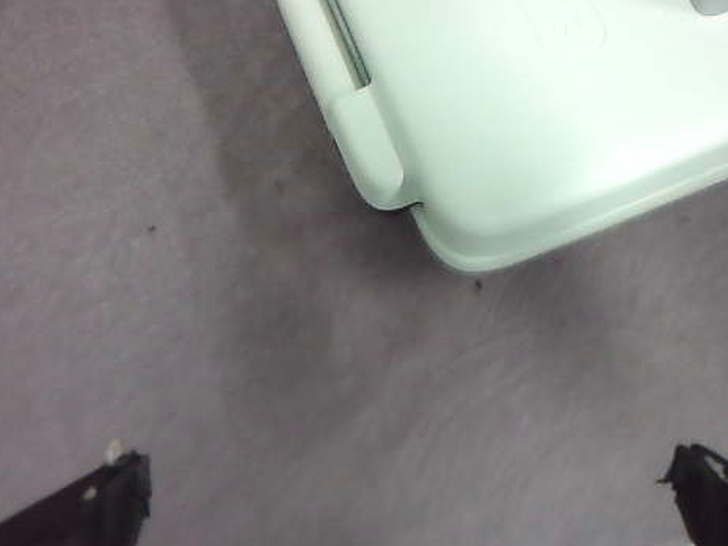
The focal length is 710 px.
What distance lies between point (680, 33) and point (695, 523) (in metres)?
0.242

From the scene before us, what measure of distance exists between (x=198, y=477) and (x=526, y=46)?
0.258 m

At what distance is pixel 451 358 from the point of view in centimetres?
36.2

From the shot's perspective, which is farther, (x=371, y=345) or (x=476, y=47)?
(x=371, y=345)

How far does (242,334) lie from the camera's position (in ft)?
1.251

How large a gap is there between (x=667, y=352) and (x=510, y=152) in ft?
0.461

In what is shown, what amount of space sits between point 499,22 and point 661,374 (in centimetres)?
18.5

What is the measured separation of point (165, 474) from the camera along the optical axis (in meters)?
0.366

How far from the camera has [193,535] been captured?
35.5 cm

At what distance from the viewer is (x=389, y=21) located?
316 millimetres

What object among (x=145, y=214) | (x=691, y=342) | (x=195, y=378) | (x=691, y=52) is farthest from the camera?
(x=145, y=214)

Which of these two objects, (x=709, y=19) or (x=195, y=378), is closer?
(x=709, y=19)

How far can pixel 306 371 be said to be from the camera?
0.371 metres

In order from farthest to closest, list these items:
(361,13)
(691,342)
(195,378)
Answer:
1. (195,378)
2. (691,342)
3. (361,13)

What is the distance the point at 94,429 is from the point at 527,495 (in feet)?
0.731

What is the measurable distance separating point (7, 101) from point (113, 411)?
0.648ft

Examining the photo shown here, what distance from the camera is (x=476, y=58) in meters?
0.303

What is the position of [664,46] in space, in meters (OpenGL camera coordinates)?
(0.124, 0.094, -0.291)

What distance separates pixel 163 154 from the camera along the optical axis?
415 mm

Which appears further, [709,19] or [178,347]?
[178,347]

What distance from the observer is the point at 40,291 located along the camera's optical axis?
402 millimetres

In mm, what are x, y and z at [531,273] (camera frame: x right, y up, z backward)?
(88, 0, -368)

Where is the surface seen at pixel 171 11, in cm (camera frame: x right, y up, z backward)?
(-11.3, 15.5, -44.0)
